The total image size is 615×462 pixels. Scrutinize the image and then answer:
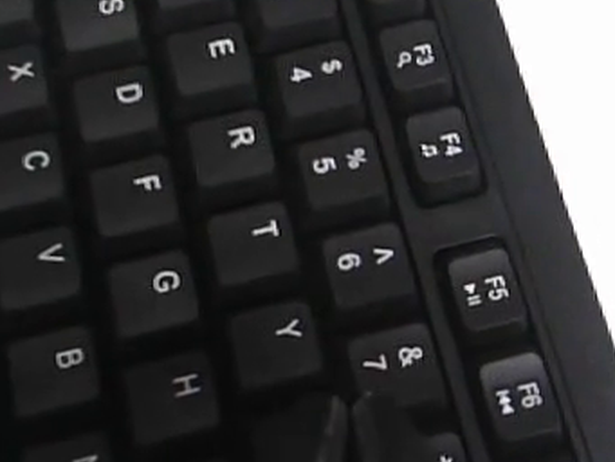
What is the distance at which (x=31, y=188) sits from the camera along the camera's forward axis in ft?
0.525

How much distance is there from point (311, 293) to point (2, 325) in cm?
5.3

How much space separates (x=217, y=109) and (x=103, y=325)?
0.045 metres

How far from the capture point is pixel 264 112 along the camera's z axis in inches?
6.52

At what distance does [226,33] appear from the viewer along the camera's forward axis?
0.552 ft

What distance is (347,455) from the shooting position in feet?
0.318

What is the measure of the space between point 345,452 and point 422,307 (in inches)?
2.27

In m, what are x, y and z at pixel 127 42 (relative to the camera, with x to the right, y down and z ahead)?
(-0.033, -0.035, 0.168)

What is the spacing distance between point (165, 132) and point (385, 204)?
42mm

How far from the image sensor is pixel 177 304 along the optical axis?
15.2 cm

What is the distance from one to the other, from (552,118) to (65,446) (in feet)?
0.377

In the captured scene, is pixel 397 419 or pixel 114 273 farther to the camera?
pixel 114 273

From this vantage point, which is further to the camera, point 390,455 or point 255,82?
point 255,82

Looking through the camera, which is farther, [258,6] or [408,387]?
[258,6]

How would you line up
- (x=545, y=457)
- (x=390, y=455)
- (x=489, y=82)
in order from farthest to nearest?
(x=489, y=82), (x=545, y=457), (x=390, y=455)

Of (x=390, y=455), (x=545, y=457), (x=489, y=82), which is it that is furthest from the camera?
(x=489, y=82)

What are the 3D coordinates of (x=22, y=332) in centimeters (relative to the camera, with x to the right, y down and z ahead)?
(-4.9, 1.7, 15.3)

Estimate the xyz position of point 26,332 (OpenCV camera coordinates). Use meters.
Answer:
(-0.048, 0.017, 0.153)

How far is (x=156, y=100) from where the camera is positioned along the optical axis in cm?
16.5

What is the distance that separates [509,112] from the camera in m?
0.164

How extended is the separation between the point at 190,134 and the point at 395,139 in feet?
0.123

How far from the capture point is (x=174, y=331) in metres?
0.151

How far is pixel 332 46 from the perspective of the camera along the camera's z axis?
0.166 meters
